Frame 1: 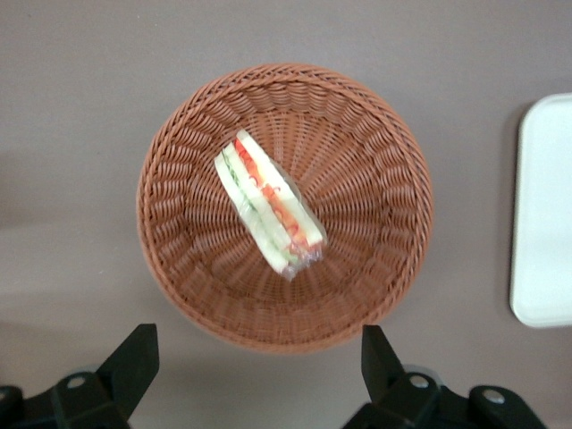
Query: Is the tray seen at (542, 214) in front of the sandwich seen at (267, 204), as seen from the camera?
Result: Nope
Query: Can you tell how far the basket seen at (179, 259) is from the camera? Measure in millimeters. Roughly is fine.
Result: From where the picture was taken, the basket seen at (179, 259) is about 375 mm away.
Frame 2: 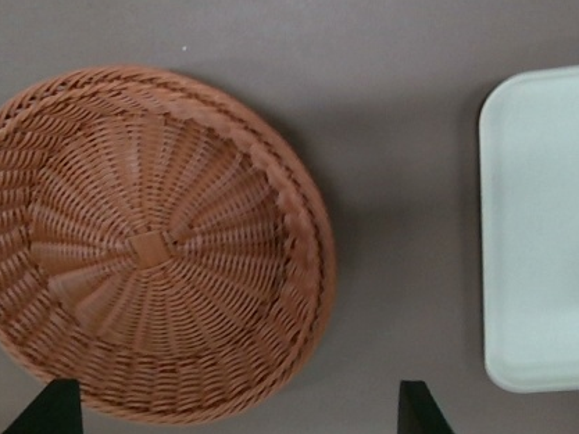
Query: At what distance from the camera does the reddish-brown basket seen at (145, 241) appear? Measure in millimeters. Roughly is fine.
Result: The range from the camera to the reddish-brown basket seen at (145, 241) is 443 mm.
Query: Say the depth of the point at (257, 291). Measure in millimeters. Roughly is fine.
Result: Relative to the camera, the point at (257, 291) sits at a depth of 449 mm.
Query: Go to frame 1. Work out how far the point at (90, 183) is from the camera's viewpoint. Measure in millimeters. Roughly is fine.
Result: The camera depth at the point at (90, 183) is 388 mm.
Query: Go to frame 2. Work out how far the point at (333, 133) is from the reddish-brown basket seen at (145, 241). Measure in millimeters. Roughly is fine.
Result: The Euclidean distance from the point at (333, 133) to the reddish-brown basket seen at (145, 241) measures 177 mm.
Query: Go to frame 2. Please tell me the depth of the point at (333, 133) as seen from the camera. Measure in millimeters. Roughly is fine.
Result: The depth of the point at (333, 133) is 413 mm.
